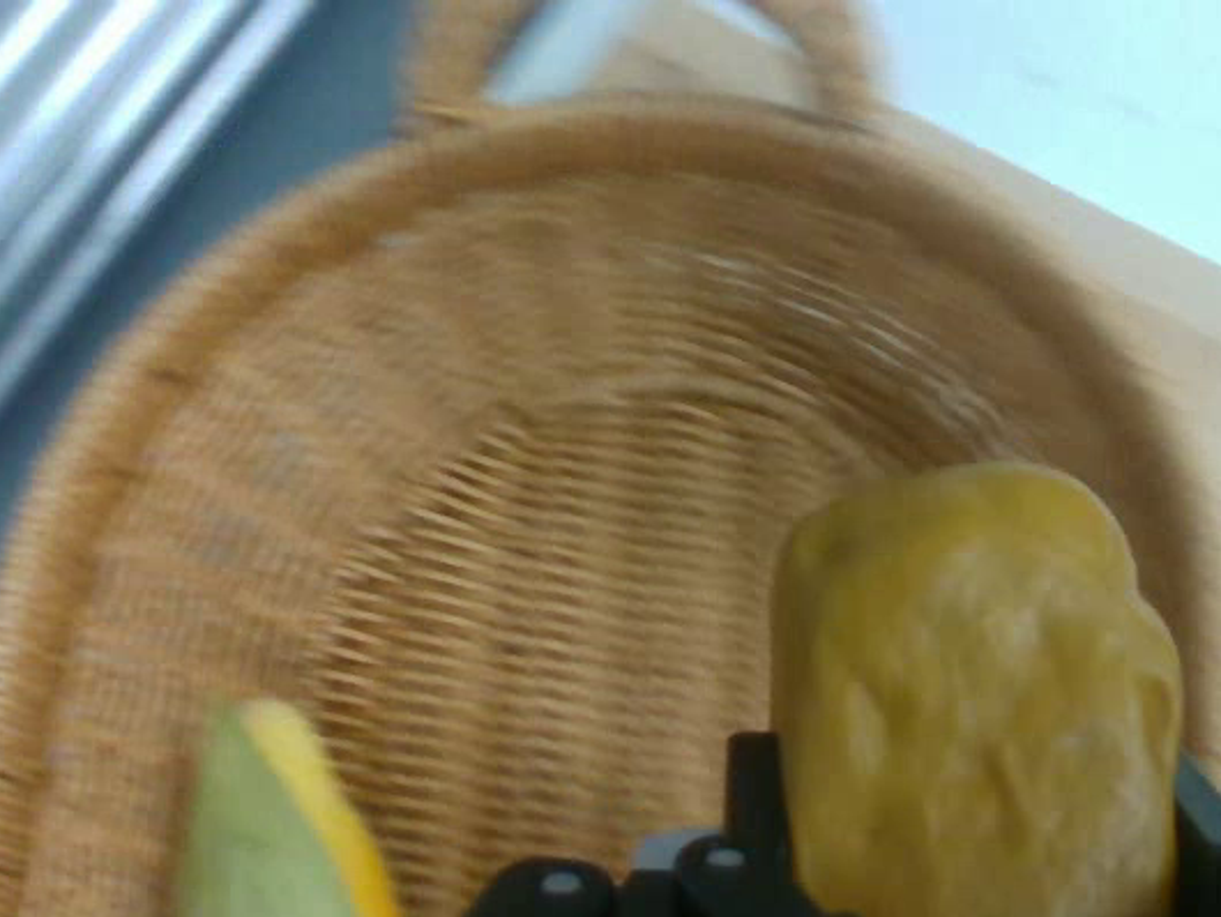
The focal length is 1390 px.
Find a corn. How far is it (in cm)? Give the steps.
Location: (284, 911)
Endpoints: (175, 916), (392, 889)
Apparent size = sqrt((392 - 175)^2 + (916 - 889)^2) = 219 px
Real size ≈ 4.7 cm
Depth = focal length * real size / apparent size = 1390 * 4.7 / 219 = 29.8 cm
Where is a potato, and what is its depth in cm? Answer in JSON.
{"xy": [980, 726], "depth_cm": 14.8}
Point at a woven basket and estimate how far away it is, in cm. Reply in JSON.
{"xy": [558, 528], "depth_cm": 36.9}
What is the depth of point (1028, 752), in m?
0.146
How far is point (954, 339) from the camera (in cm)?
34.8
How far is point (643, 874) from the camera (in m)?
0.141
